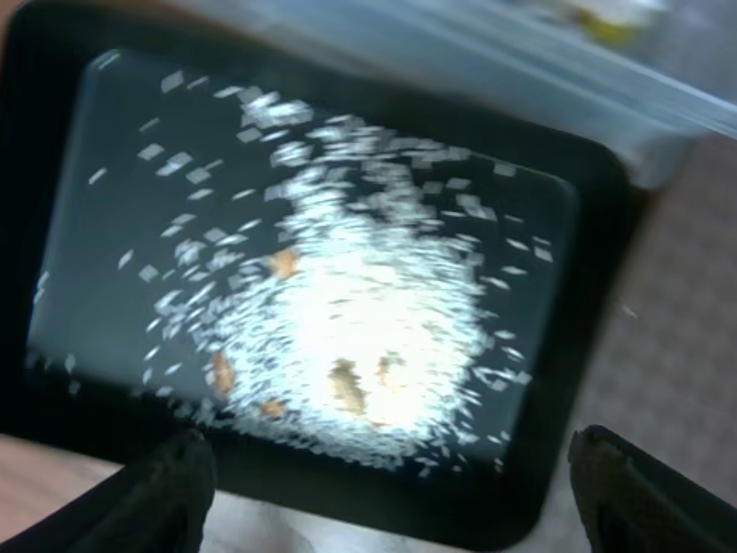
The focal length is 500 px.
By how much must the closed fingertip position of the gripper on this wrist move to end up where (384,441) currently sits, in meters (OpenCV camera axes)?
(0.006, 0.050, 0.159)

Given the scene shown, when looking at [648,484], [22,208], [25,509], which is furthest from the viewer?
[25,509]

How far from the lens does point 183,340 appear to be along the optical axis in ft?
0.825

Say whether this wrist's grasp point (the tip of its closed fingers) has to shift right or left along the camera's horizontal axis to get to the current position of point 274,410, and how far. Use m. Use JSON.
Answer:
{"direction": "left", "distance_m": 0.050}

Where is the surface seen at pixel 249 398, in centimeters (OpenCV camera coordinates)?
(-6.0, 6.2, 25.4)

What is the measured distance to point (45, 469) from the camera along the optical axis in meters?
0.262

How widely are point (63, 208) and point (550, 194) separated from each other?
23.9 centimetres

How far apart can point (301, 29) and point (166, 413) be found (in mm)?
198

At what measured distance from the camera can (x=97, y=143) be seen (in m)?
0.245

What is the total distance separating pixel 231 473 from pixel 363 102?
0.592 feet

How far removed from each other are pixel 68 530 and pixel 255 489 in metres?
0.178

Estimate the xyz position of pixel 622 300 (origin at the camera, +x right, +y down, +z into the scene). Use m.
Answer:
(0.129, 0.012, 0.247)

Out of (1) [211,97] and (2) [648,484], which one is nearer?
(2) [648,484]

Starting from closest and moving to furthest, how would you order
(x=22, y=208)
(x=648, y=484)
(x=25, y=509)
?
1. (x=648, y=484)
2. (x=22, y=208)
3. (x=25, y=509)

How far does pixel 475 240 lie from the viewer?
24.6 centimetres

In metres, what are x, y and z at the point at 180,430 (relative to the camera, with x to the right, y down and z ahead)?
(-0.095, 0.078, 0.254)

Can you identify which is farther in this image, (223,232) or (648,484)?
(223,232)

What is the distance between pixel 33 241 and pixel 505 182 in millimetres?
229

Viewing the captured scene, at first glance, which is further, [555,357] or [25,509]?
[25,509]

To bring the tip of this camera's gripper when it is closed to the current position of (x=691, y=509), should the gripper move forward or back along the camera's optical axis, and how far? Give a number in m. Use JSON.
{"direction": "back", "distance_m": 0.035}

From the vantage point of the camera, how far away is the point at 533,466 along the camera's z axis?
235 mm

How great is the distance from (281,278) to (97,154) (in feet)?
0.351

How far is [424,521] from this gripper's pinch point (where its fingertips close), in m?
0.159

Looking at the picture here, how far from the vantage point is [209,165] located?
244 mm

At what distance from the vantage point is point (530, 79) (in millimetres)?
235

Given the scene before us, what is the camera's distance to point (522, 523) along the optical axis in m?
0.224

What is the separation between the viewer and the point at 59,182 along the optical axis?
245 millimetres
